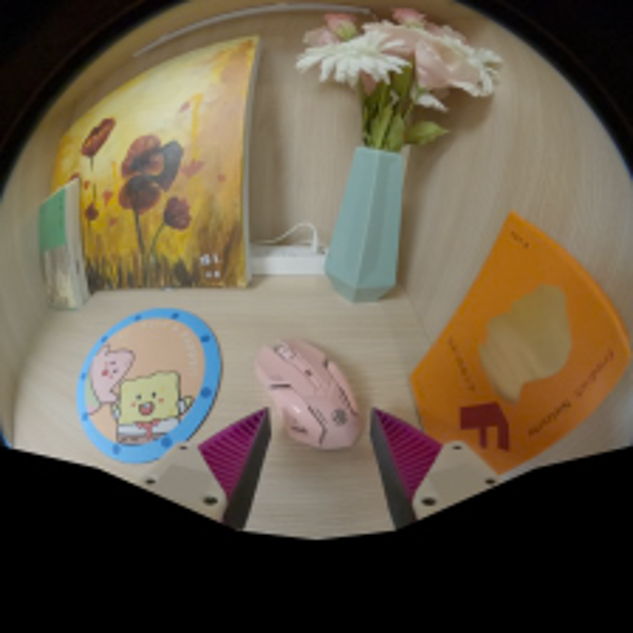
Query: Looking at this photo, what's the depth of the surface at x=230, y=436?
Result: Approximately 12.0 centimetres.
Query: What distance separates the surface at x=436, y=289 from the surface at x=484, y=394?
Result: Approximately 16.7 centimetres.
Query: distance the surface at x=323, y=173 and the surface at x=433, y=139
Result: Approximately 17.8 centimetres.
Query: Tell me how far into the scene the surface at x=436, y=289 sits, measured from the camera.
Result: Approximately 27.4 centimetres.
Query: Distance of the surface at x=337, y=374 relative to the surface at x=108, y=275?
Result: Approximately 40.3 centimetres.
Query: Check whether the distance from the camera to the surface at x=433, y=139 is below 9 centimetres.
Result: No.
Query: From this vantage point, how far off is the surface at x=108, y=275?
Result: Approximately 30.2 centimetres.
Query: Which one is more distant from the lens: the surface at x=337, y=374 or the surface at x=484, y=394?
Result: The surface at x=337, y=374.
